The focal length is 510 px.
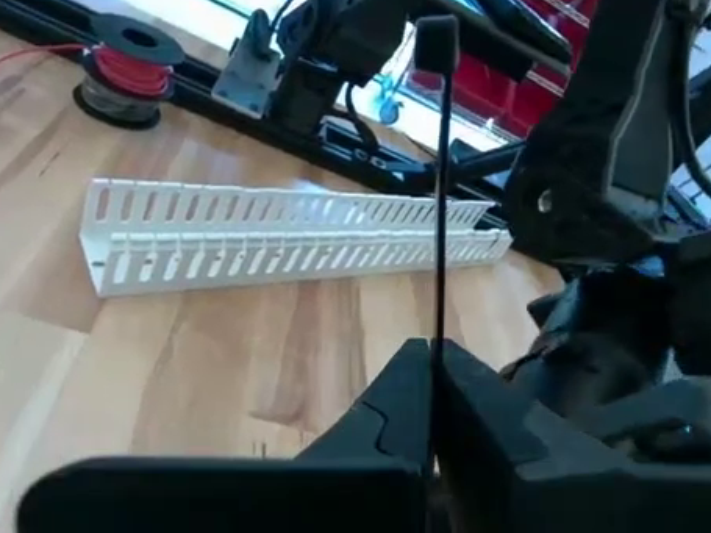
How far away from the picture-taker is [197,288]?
323 millimetres

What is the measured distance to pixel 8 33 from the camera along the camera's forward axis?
40.4 cm

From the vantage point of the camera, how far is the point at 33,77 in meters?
0.384

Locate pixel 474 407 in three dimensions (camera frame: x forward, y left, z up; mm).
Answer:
(70, -17, -20)

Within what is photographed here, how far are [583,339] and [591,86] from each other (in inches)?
4.63

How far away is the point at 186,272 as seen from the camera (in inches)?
12.20

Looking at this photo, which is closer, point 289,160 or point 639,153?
point 639,153

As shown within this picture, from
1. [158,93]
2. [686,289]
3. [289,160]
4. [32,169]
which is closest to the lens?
[686,289]

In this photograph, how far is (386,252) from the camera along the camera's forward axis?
0.420m

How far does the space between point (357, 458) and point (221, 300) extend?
0.284 m

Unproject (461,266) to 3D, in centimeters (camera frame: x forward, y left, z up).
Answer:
(51.5, -10.9, 0.0)

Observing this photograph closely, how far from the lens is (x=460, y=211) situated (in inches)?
19.38

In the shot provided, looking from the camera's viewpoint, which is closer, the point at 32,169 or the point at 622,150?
the point at 622,150

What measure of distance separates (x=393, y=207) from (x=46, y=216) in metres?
0.250

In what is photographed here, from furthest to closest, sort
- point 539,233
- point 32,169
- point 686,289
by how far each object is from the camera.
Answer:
point 32,169
point 539,233
point 686,289

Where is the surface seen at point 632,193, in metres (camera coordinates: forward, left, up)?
(0.224, -0.124, 0.033)

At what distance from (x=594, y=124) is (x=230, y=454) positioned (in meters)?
0.237

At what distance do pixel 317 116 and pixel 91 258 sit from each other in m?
0.264

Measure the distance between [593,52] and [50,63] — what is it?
15.67 inches

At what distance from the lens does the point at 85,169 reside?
345 millimetres

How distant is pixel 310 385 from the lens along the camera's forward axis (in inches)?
12.41

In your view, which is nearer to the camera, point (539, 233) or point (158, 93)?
point (539, 233)

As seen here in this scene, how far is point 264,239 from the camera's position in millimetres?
329
